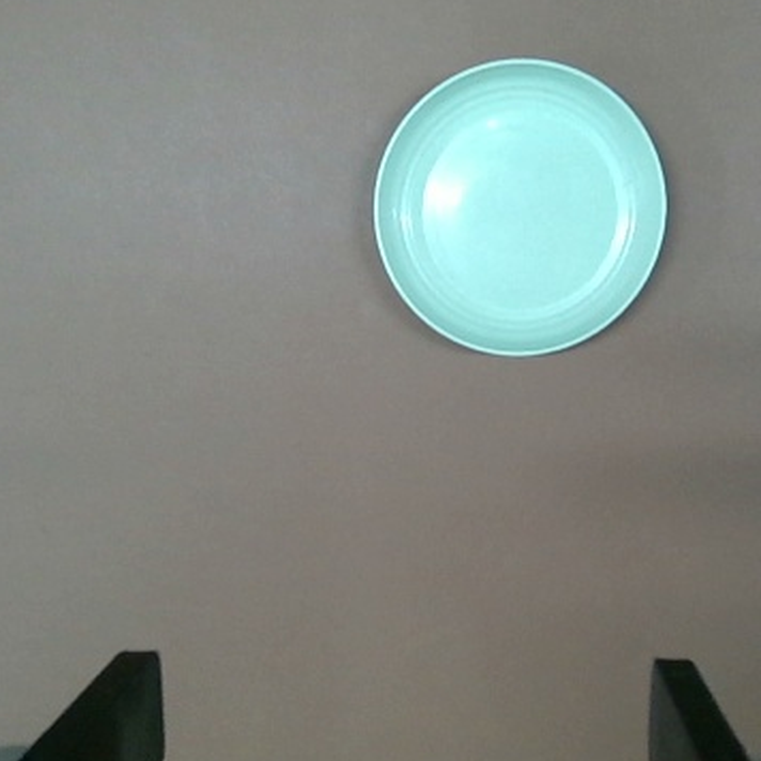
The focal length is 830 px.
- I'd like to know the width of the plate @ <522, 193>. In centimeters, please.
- approx. 20.0 cm
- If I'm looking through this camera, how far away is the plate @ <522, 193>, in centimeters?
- approx. 58.6 cm
